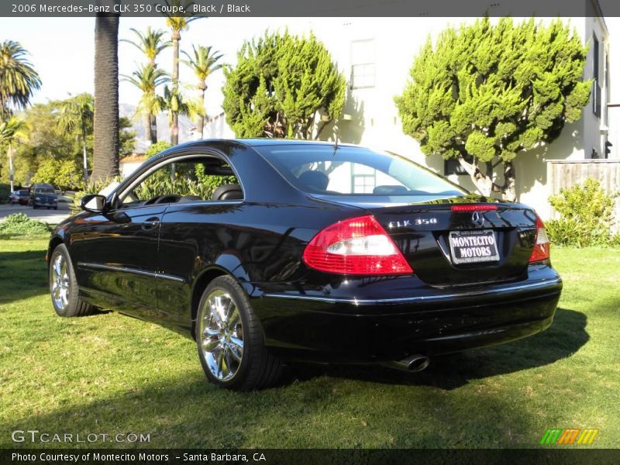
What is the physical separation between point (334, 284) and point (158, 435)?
112 centimetres

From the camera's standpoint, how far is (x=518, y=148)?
17.8 meters

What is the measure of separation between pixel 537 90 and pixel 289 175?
14404 millimetres

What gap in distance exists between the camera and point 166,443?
3199mm

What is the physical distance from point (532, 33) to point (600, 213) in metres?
6.39

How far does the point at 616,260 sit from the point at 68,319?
755 cm

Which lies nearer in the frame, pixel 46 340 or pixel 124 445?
pixel 124 445

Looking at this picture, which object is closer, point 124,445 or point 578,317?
point 124,445

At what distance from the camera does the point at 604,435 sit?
10.9 feet

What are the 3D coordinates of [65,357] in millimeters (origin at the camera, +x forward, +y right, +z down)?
(4723, -1683, 862)

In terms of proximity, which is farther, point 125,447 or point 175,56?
point 175,56

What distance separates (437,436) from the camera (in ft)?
10.8

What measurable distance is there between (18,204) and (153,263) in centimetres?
5503

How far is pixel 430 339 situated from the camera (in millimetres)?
3436

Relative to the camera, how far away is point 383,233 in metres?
3.41

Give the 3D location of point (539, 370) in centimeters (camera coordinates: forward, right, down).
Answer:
(444, 149, 89)

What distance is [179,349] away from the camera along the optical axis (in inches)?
195

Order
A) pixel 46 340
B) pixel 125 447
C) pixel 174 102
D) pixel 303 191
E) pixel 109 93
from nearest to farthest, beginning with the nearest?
1. pixel 125 447
2. pixel 303 191
3. pixel 46 340
4. pixel 109 93
5. pixel 174 102

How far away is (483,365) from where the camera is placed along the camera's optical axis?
4.55 metres

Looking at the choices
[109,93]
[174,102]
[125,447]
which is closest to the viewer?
[125,447]

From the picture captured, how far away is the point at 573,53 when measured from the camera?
16.6 m

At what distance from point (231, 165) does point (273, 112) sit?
56.9 ft

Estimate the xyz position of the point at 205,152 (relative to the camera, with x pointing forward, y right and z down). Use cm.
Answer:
(469, -71, -55)
